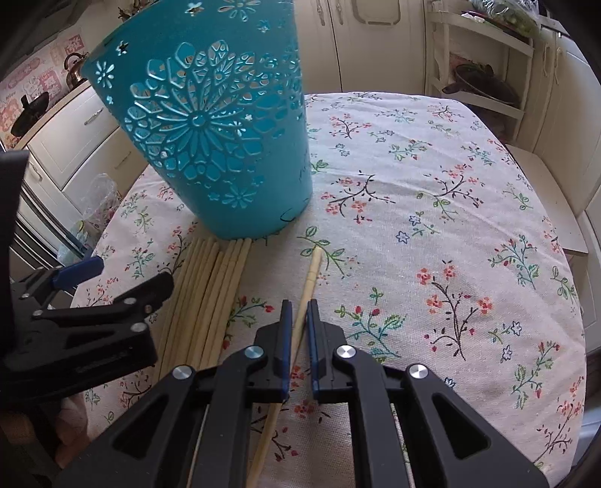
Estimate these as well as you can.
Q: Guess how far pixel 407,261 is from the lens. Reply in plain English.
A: Pixel 407,261 sits about 13.3 cm away.
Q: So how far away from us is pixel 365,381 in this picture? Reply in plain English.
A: Its depth is about 6.3 cm.
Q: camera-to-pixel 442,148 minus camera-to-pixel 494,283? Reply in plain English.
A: 7.9 cm behind.
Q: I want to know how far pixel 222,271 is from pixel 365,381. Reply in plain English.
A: Close to 12.1 cm.
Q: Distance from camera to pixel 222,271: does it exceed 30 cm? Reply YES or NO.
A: NO
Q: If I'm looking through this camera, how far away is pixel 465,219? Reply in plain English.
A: About 13.9 cm from the camera.
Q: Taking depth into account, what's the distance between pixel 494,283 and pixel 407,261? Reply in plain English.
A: I'd say 6.4 cm.
